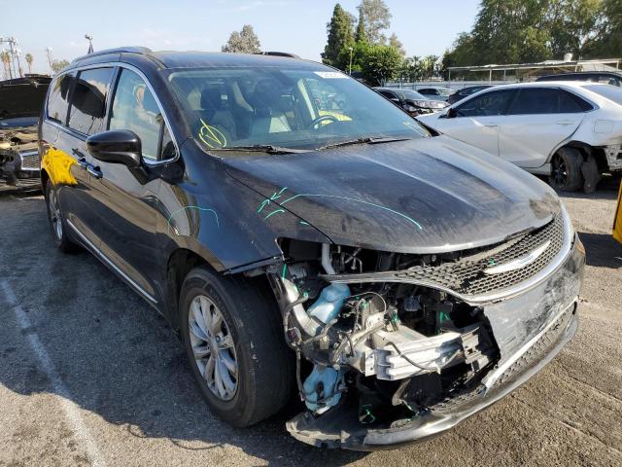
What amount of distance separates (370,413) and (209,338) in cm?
95

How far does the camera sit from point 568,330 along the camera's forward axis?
2.71 meters

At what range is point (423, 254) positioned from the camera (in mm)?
2121

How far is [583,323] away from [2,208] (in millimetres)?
7895

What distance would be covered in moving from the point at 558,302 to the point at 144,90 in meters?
2.70

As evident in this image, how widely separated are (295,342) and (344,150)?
1.32 m

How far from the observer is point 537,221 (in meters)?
2.49

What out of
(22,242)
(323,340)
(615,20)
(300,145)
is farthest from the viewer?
(615,20)

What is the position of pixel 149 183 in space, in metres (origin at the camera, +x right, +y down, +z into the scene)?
(-0.95, -0.29, 3.01)

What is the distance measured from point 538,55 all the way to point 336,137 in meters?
75.5

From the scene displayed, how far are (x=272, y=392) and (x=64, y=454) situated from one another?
1135 mm

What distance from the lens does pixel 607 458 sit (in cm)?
239

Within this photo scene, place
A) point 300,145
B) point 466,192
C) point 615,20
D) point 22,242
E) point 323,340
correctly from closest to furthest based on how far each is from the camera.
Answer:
point 323,340, point 466,192, point 300,145, point 22,242, point 615,20

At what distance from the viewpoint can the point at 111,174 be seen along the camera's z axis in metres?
3.51

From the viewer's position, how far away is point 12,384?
3.17 metres

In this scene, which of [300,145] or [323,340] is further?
[300,145]

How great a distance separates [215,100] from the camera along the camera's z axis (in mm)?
3156

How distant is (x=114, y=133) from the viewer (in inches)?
114

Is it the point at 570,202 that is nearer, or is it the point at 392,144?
the point at 392,144

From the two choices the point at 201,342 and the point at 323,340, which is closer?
the point at 323,340

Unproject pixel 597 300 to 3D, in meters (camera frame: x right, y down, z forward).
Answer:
(2.27, 0.53, 4.06)

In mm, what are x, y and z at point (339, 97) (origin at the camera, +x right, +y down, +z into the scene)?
(213, -1005, 3801)

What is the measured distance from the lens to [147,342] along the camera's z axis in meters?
3.62
